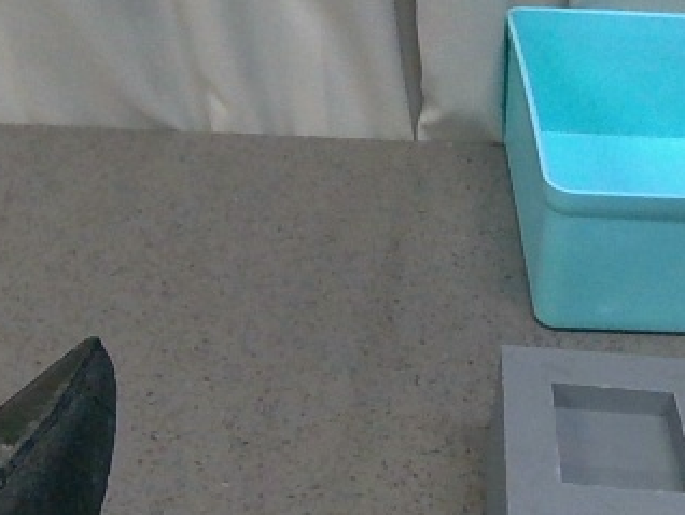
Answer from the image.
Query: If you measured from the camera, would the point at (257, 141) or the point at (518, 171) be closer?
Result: The point at (518, 171)
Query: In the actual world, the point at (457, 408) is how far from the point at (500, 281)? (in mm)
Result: 109 millimeters
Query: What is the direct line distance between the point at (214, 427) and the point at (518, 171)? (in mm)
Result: 257 millimeters
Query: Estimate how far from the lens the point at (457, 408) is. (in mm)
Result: 443 millimeters
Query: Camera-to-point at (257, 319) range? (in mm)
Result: 497 millimeters
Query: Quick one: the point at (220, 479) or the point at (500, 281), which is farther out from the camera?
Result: The point at (500, 281)
